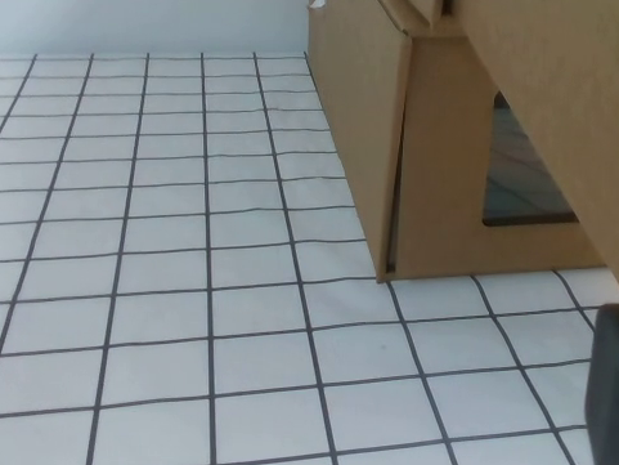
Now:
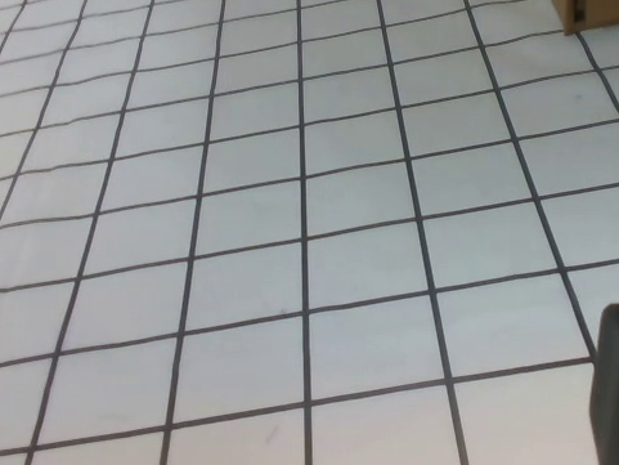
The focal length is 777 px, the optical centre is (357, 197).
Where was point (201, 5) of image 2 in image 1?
[22, 201]
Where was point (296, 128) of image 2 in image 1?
[100, 349]
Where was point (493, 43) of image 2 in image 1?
[311, 281]
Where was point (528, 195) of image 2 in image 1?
[326, 448]
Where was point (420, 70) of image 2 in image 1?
[238, 298]
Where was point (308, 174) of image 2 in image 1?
[103, 404]
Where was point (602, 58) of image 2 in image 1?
[408, 310]
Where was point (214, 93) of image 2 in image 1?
[17, 299]
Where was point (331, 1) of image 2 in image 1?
[160, 216]
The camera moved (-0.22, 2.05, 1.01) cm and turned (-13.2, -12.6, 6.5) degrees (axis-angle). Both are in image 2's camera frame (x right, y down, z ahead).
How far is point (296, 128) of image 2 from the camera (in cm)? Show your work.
Match in image 1: (100, 349)
Lens distortion: small
Without the rotation = (100, 349) rotated by (13.2, 12.6, -6.5) degrees = (291, 182)
Disparity in y = 182 - 128 = 54 px
Pixels from centre = 182 - 197 = -15 px
Depth = (focal length × move down - pixels from centre × move ahead) / disparity = (777 × 2.05 - (-15) × 1.01) / 54 = (1592.85 - (-15.15)) / 54 = 1608 / 54 = 29.8 cm
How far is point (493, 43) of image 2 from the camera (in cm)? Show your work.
Match in image 1: (311, 281)
Lens distortion: small
Without the rotation = (311, 281) rotated by (13.2, 12.6, -6.5) degrees = (483, 96)
Disparity in y = 96 - 43 = 53 px
Pixels from centre = 96 - 197 = -101 px
Depth = (focal length × move down - pixels from centre × move ahead) / disparity = (777 × 2.05 - (-101) × 1.01) / 53 = (1592.85 - (-102.01)) / 53 = 1694.86 / 53 = 32.0 cm
